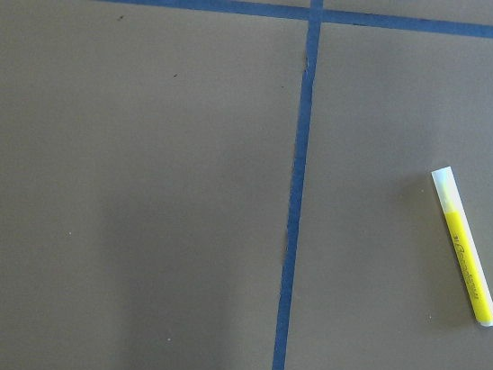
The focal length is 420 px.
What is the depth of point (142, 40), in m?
0.340
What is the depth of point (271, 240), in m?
0.342
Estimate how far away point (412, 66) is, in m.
0.338
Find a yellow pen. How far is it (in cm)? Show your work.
Pixel: (461, 234)
Edges: (440, 169), (489, 326)
Apparent size = √((489 − 440)² + (326 − 169)²) = 164 px
Actual size ≈ 13.1 cm
Depth = focal length × actual size / apparent size = 420 × 13.1 / 164 = 33.5 cm
